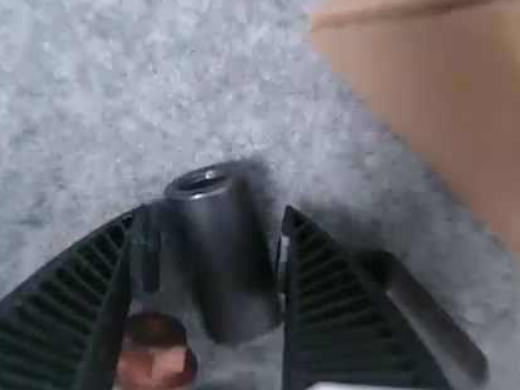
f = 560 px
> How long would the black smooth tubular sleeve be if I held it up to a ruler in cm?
Roughly 3.7 centimetres
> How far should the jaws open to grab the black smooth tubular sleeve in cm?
Roughly 1.8 centimetres
